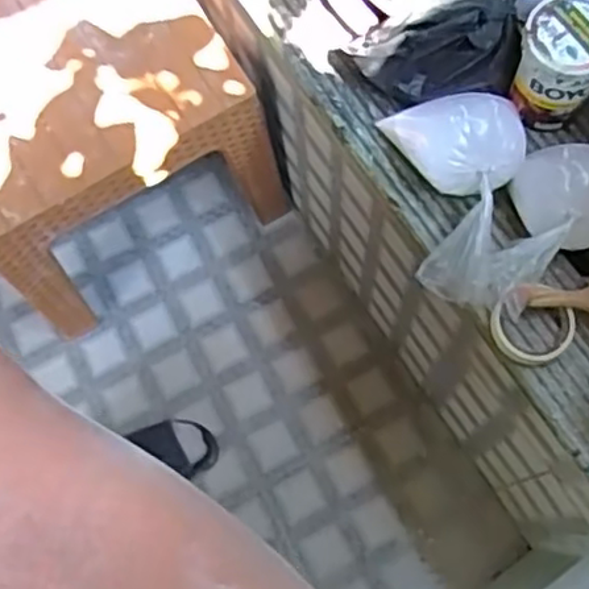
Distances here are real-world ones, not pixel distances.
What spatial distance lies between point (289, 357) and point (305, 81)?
0.61 metres

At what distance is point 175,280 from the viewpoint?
1568 millimetres

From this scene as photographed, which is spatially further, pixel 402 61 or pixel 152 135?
pixel 152 135

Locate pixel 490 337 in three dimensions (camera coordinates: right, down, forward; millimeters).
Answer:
(234, 51, 941)

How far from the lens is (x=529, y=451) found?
3.575 feet

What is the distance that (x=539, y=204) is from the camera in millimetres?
940

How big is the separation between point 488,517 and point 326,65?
2.742 ft

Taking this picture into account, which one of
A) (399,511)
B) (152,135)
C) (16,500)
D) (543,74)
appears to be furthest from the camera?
(399,511)

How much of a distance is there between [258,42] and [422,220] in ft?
1.22

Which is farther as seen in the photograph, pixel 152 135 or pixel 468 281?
pixel 152 135

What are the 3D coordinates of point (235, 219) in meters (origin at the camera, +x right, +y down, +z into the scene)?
(-0.118, -0.153, 1.600)

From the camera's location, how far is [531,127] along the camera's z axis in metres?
1.02

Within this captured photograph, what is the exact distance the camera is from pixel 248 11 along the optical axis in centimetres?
112.2

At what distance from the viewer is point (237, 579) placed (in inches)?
10.68

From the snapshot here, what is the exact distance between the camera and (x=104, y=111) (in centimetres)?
115.0

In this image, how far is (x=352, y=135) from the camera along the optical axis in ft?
3.41

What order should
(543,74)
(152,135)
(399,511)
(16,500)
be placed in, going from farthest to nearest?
(399,511)
(152,135)
(543,74)
(16,500)

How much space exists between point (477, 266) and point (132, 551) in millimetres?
723

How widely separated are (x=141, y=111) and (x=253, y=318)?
0.52 meters

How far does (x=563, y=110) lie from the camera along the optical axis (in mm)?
964

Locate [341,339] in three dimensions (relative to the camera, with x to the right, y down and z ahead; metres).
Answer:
(0.093, 0.084, 1.541)

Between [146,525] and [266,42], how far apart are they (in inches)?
37.21

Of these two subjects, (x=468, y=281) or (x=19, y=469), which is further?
(x=468, y=281)
